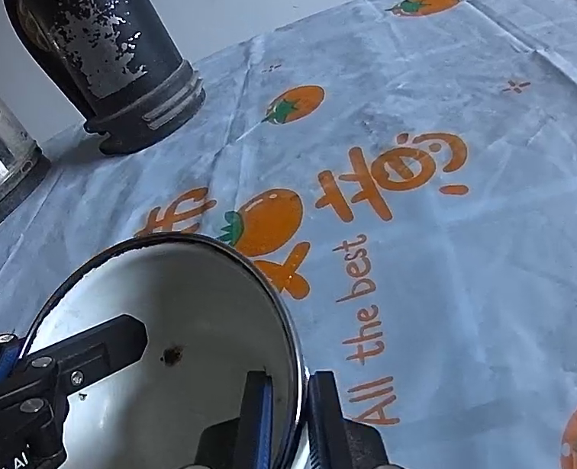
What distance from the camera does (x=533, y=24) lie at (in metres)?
0.347

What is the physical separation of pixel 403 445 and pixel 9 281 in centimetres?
37.0

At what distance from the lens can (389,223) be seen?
0.769 ft

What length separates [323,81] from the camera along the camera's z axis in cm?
40.0

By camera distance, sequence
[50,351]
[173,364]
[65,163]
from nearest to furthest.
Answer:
[50,351] → [173,364] → [65,163]

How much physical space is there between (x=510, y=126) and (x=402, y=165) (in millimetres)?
72

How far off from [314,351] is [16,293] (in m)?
0.287

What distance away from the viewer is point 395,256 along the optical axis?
0.709 ft

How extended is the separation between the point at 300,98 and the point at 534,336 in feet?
0.950

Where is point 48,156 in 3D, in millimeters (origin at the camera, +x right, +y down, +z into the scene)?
(-348, -118, 615)

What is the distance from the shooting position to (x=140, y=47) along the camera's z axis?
405 mm

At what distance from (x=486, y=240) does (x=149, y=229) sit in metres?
0.225

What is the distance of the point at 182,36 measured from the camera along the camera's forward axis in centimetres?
164.1

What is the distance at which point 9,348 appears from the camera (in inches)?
5.68

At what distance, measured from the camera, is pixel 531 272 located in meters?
0.179

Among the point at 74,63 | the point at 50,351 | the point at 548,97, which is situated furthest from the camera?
the point at 74,63

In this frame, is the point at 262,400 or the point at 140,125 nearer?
the point at 262,400

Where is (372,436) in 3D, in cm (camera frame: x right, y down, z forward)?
(1.8, 4.4, 9.4)

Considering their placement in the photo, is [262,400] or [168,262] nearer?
[262,400]

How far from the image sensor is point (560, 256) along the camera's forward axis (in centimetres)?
17.8

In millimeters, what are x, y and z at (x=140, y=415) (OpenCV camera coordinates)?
(-53, 65, 154)

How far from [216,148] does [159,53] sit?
0.435 feet

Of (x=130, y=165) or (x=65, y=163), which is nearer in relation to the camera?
(x=130, y=165)
